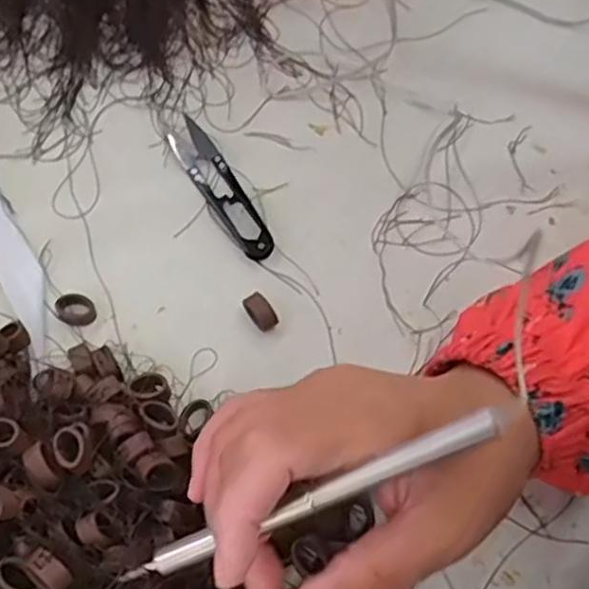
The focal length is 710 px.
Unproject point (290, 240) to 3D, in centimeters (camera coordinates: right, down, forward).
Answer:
(-0.3, -3.0, 39.8)

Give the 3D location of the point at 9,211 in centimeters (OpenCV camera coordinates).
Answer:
(-16.1, -4.7, 38.9)

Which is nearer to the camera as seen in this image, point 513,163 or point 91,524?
point 91,524

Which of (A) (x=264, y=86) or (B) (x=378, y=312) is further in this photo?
(A) (x=264, y=86)

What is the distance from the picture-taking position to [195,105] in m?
0.43

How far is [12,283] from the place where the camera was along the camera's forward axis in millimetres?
368

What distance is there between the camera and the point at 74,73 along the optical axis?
0.43m

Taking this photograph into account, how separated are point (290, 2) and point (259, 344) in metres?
0.22

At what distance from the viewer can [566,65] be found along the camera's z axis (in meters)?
0.46

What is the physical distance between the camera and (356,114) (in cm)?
43.4

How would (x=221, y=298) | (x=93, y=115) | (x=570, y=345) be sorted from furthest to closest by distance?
(x=93, y=115)
(x=221, y=298)
(x=570, y=345)

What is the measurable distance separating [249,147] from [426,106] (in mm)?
111

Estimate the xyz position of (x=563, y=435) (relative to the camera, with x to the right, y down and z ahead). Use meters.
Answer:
(0.103, 0.054, 0.278)

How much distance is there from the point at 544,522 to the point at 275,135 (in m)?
0.26

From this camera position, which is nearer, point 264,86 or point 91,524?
point 91,524

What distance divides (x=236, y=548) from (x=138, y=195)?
241 millimetres

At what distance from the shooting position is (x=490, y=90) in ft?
1.46

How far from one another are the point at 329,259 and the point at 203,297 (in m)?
0.07

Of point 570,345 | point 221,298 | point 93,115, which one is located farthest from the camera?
point 93,115

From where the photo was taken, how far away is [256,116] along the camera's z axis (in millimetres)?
430

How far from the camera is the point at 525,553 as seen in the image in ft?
1.09

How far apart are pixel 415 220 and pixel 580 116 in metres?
0.12

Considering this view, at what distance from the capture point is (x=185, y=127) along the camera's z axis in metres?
0.41
